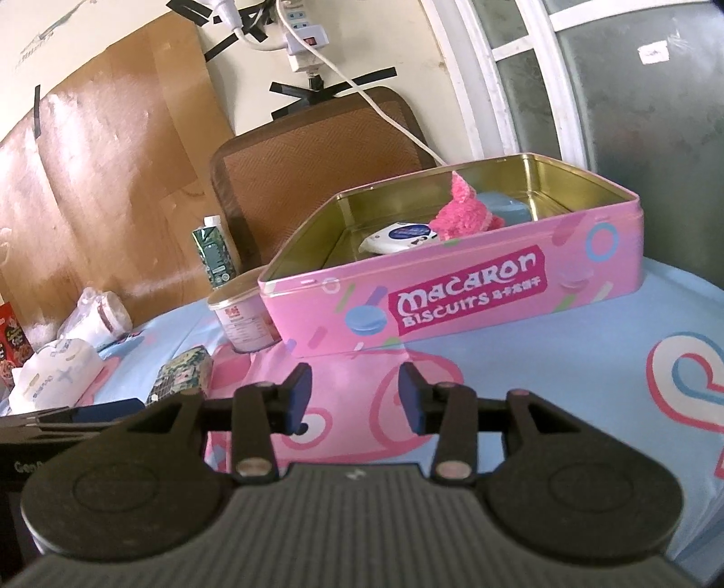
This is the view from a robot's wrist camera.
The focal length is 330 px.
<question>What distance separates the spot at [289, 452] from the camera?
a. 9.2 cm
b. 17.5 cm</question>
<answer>b</answer>
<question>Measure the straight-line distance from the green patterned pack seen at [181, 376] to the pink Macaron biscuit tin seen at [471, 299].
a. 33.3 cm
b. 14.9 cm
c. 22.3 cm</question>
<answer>c</answer>
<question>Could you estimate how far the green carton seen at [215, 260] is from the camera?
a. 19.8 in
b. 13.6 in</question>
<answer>a</answer>
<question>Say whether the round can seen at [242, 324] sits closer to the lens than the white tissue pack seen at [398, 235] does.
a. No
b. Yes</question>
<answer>b</answer>
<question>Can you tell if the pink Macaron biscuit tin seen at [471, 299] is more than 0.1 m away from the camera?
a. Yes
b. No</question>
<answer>a</answer>
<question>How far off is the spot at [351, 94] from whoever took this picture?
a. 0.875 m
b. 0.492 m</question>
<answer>b</answer>
